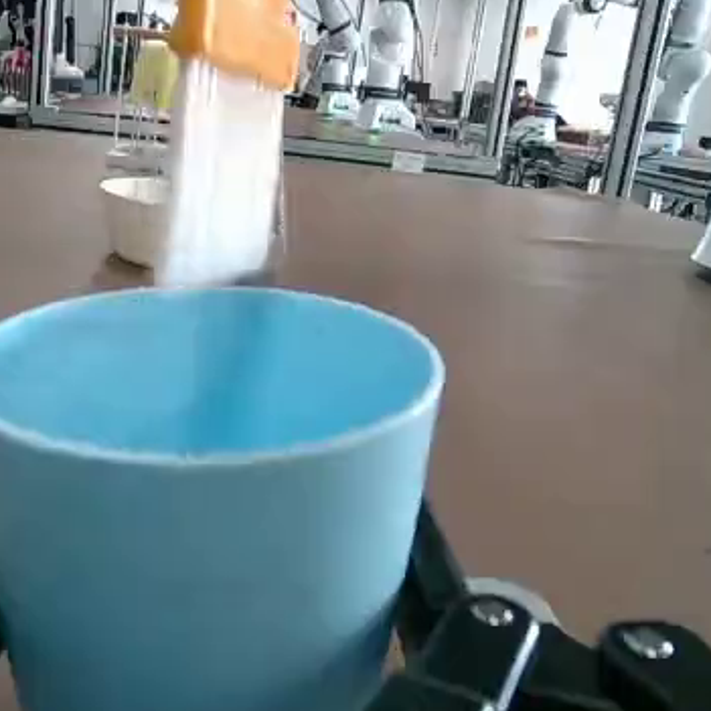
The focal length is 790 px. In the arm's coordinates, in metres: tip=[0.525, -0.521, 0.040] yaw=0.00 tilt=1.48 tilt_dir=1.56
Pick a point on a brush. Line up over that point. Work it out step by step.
Brush: pixel (235, 41)
Going straight down, the gripper lands at: (213, 519)
Error right in the image ~ -0.005 m (measured parallel to the ground, though from here the point appears right of the landing spot)
Error up in the image ~ 0.015 m
Image right, in the arm's axes = (cos(yaw), sin(yaw)) = (cos(0.00), sin(0.00)) = (1.000, 0.000)
Image up, in the arm's axes = (-sin(yaw), cos(yaw)) = (0.000, 1.000)
Move = error right * image right + error up * image up = -0.005 * (1.000, 0.000) + 0.015 * (0.000, 1.000) = (-0.005, 0.015) m
New position = tip + move = (0.525, -0.521) + (-0.005, 0.015) = (0.520, -0.506) m
Length of the move = sqrt((-0.005)**2 + 0.015**2) = 0.016 m
Already lined up (within 0.02 m)? 0.016 < 0.02, so yes
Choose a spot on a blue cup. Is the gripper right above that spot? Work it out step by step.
Blue cup: pixel (199, 460)
Going straight down, the gripper lands at: (213, 519)
Error right in the image ~ -0.001 m
Error up in the image ~ -0.057 m (measured parallel to the ground, though from here the point appears above the landing spot)
Image right, in the arm's axes = (cos(yaw), sin(yaw)) = (cos(0.00), sin(0.00)) = (1.000, 0.000)
Image up, in the arm's axes = (-sin(yaw), cos(yaw)) = (0.000, 1.000)
Move = error right * image right + error up * image up = -0.001 * (1.000, 0.000) + (-0.057) * (0.000, 1.000) = (-0.001, -0.057) m
New position = tip + move = (0.525, -0.521) + (-0.001, -0.057) = (0.524, -0.578) m
Length of the move = sqrt((-0.001)**2 + (-0.057)**2) = 0.057 m
Lined up (within 0.02 m)? 0.057 >= 0.02, so no
